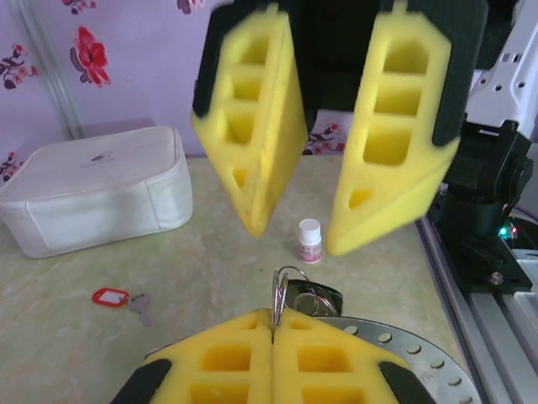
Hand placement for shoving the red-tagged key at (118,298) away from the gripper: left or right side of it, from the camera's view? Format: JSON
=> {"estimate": "right"}
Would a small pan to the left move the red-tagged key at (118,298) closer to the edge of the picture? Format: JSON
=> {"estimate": "no"}
